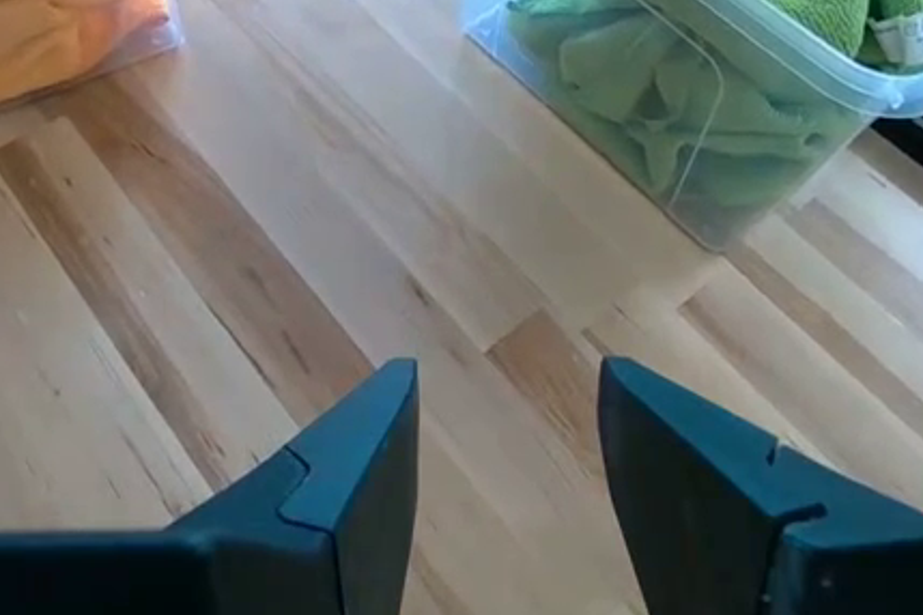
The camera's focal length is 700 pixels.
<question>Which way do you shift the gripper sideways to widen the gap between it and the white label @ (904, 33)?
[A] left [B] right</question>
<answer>A</answer>
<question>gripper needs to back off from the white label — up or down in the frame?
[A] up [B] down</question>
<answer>B</answer>
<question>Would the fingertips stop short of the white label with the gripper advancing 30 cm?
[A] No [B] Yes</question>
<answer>A</answer>
